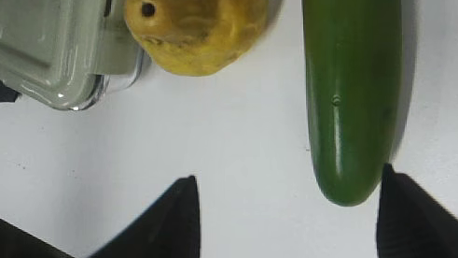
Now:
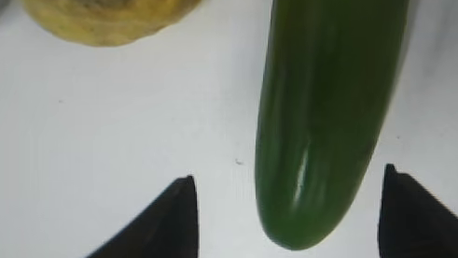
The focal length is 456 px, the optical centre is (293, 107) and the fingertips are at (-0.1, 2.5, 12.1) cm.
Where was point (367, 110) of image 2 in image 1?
[378, 84]
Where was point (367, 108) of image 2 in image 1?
[379, 82]
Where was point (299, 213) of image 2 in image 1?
[343, 175]
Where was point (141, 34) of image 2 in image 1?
[222, 62]
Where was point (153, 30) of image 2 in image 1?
[231, 58]
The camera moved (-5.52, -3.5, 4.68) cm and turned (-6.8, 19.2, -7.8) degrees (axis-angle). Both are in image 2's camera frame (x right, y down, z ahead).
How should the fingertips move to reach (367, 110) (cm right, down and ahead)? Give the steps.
In image 1: (378, 84)
Lens distortion: small
Corrected for the turn = (378, 84) rotated by (6.8, -19.2, 7.8) degrees = (230, 31)
Parallax in x = 230 - 367 = -137 px
Pixels from centre = 230 - 293 = -63 px
Depth = (focal length * move right - pixels from centre * move ahead) / parallax = (456 * (-5.52) - (-63) * 4.68) / (-137) = (-2517.12 - (-294.84)) / (-137) = -2222.28 / (-137) = 16.2 cm
Right of the camera = (x - centre x) * depth / focal length = (367 - 293) * 16.2 / 456 = 2.6 cm
Down from the camera = (y - centre y) * depth / focal length = (110 - 107) * 16.2 / 456 = 0.1 cm
From the fingertips = (right, down, depth) - fingertips = (2.6, 0.1, 16.2) - (-0.1, 2.5, 12.1) = (2.7, -2.4, 4.1) cm
Between the fingers? no
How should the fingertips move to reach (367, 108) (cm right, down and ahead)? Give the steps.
In image 1: (379, 82)
Lens distortion: small
Corrected for the turn = (379, 82) rotated by (6.8, -19.2, 7.8) degrees = (231, 29)
Parallax in x = 231 - 367 = -136 px
Pixels from centre = 231 - 293 = -62 px
Depth = (focal length * move right - pixels from centre * move ahead) / parallax = (456 * (-5.52) - (-62) * 4.68) / (-136) = (-2517.12 - (-290.16)) / (-136) = -2226.96 / (-136) = 16.4 cm
Right of the camera = (x - centre x) * depth / focal length = (367 - 293) * 16.4 / 456 = 2.7 cm
Down from the camera = (y - centre y) * depth / focal length = (108 - 107) * 16.4 / 456 = 0.0 cm
From the fingertips = (right, down, depth) - fingertips = (2.7, 0.0, 16.4) - (-0.1, 2.5, 12.1) = (2.8, -2.5, 4.3) cm
Between the fingers? no
